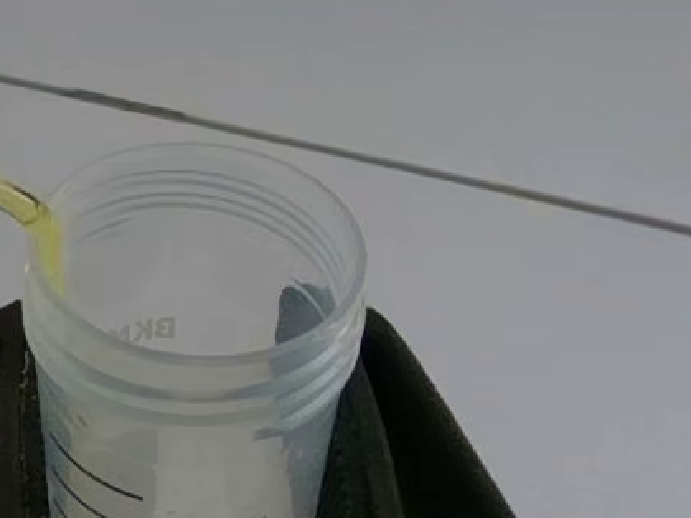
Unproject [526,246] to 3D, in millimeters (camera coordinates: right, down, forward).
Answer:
(66, -3, 440)

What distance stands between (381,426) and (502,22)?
367 mm

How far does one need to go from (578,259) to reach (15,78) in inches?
8.93

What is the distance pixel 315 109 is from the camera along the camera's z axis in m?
0.45

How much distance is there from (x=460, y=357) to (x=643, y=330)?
0.236 ft

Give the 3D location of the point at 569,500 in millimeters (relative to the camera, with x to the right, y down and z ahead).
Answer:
(75, 84, 392)

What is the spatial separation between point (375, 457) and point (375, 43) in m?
0.34

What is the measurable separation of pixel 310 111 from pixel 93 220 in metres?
0.28

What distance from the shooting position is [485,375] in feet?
1.34

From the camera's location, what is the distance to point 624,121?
48.1 cm

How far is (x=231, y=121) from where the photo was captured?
431 millimetres

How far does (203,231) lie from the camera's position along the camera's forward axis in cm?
17.5

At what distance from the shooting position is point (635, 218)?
461 mm

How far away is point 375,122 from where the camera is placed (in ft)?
1.47

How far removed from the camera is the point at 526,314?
0.42 meters

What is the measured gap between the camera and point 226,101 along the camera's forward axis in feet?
1.43

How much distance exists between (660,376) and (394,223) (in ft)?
0.36

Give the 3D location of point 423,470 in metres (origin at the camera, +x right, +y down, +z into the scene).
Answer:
(0.010, 0.028, 0.148)
